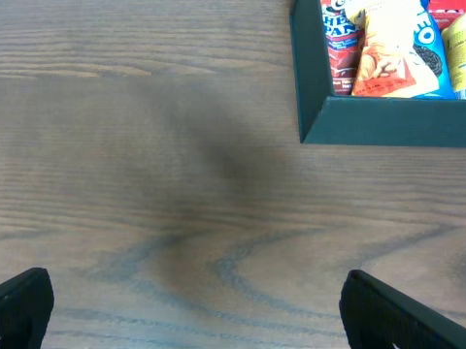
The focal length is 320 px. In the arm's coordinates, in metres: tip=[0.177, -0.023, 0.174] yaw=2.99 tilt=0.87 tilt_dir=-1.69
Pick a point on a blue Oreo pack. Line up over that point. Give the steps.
Blue Oreo pack: pixel (427, 37)
Where the gripper would land: (200, 302)
Error right in the image ≈ 0.199 m
Error up in the image ≈ 0.213 m
Image right, in the arm's axes = (cos(yaw), sin(yaw)) = (cos(2.99), sin(2.99)) = (-0.989, 0.151)
Image up, in the arm's axes = (-sin(yaw), cos(yaw)) = (-0.151, -0.989)
Move = error right × image right + error up × image up = 0.199 × (-0.989, 0.151) + 0.213 × (-0.151, -0.989) = (-0.229, -0.181) m
Goal = tip + move = (0.177, -0.023) + (-0.229, -0.181) = (-0.052, -0.204) m
Distance to move = √((-0.229)² + (-0.181)²) = 0.292 m
Lined up before the move (within 0.02 m)? 0.292 ≥ 0.02, so no
